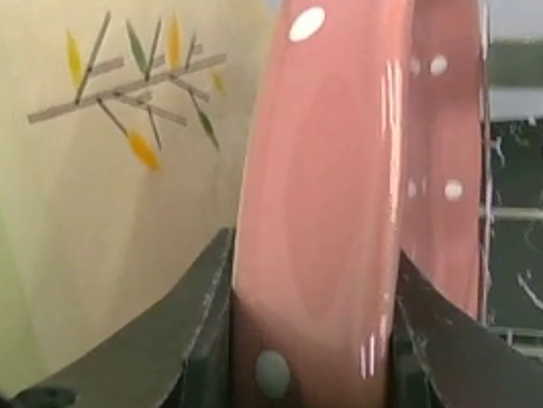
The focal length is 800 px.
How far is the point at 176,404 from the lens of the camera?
7.3cm

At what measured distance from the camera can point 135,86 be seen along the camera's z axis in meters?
0.20

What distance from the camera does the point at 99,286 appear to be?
17.8cm

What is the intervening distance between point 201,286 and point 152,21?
4.63 inches

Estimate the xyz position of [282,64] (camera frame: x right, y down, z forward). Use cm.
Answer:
(0.2, -2.2, 12.7)

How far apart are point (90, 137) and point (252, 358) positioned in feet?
0.29

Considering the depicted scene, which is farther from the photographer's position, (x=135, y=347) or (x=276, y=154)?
(x=276, y=154)

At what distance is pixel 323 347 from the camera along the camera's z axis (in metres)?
0.10

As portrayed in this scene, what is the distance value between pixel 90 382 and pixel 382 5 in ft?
0.23

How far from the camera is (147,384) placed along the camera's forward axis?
0.257 ft

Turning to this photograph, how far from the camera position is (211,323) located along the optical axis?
9.8 cm

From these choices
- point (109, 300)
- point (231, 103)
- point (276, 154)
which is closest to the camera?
point (276, 154)

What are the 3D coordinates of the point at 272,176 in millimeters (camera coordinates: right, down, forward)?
(0, -4, 118)

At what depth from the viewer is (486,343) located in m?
0.09

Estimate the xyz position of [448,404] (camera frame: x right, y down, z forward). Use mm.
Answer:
(15, 17, 70)

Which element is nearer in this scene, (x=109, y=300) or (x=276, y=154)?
(x=276, y=154)

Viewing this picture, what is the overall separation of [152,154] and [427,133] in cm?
7.9

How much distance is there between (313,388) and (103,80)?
11.0cm

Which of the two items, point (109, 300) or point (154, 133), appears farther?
point (154, 133)

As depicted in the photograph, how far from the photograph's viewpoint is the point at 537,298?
0.61m

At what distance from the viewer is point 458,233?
0.23 meters

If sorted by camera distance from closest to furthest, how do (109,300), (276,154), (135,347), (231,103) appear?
(135,347) < (276,154) < (109,300) < (231,103)

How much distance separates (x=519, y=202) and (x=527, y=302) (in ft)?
0.30
